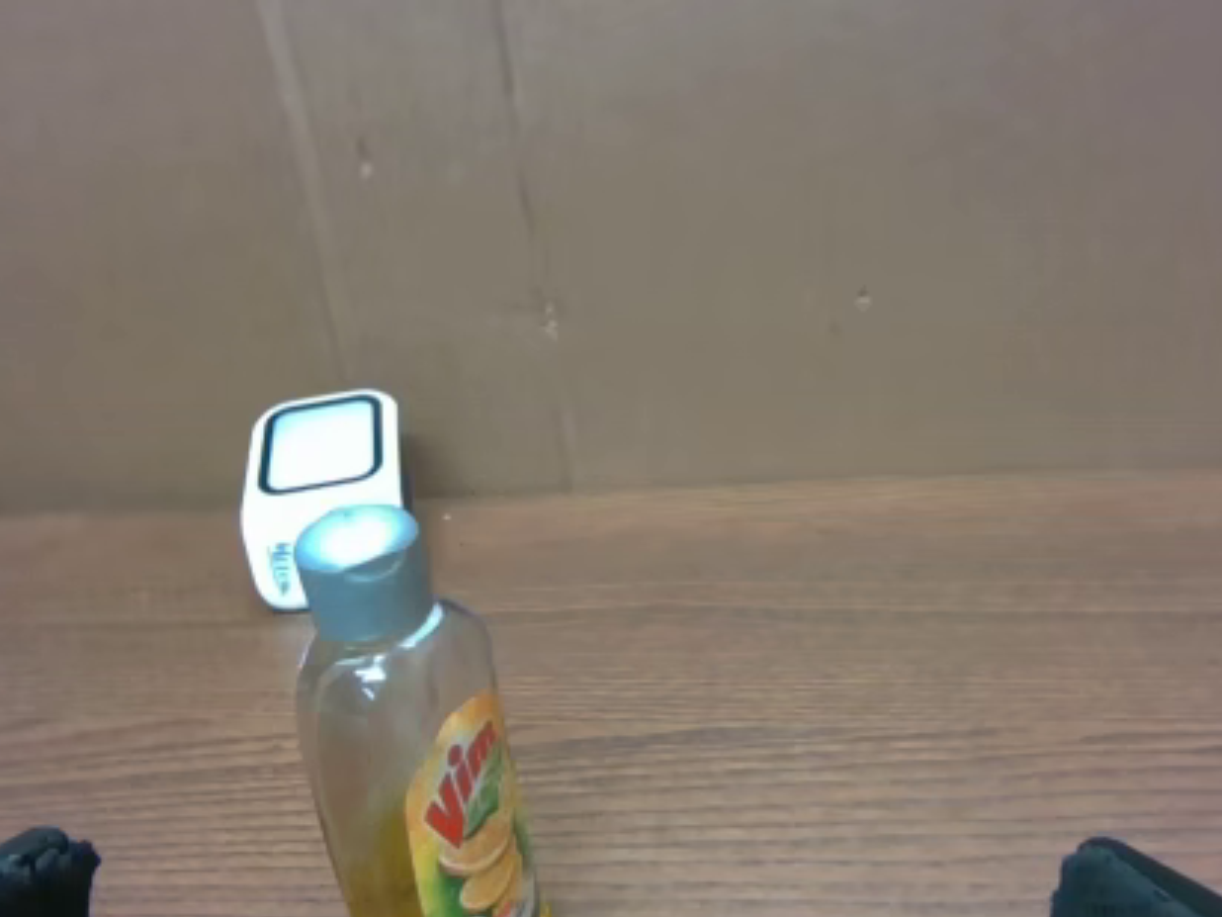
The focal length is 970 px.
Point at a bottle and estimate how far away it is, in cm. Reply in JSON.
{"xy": [398, 695], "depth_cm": 24.0}
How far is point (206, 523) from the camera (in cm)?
69.0
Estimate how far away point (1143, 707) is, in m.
0.38
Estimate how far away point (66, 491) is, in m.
0.76
